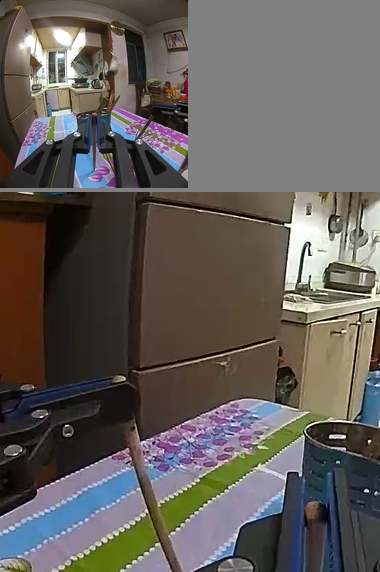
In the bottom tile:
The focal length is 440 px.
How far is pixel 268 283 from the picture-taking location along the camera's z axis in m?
1.190

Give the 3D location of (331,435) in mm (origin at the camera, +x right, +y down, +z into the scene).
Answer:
(133, 51, 398)

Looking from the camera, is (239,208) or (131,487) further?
(239,208)

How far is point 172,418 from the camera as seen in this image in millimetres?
1010

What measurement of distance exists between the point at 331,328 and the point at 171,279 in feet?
3.829

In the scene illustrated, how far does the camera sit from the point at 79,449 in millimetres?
1106

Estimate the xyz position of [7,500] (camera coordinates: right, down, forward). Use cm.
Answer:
(-6.2, 3.8, 13.2)

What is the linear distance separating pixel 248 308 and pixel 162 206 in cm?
41.1

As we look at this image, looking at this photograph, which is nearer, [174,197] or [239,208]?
[174,197]

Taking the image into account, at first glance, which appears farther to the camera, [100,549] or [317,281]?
[317,281]

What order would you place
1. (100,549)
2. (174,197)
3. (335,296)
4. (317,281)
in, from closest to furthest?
1. (100,549)
2. (174,197)
3. (335,296)
4. (317,281)

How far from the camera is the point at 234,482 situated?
21.96 inches

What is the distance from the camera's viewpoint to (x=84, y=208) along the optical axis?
0.979 meters

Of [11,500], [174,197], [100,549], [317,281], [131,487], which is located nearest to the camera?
[11,500]

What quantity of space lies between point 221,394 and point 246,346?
158mm

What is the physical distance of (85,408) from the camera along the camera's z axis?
0.610 ft

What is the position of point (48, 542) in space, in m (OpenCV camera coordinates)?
(-0.159, 0.166, 0.427)

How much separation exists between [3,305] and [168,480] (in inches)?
23.03

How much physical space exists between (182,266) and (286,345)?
904 mm

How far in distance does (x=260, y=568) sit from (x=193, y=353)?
37.33 inches

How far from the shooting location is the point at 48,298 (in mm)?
1135

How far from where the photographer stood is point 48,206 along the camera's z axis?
89.3cm

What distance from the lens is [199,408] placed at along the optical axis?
3.511 feet
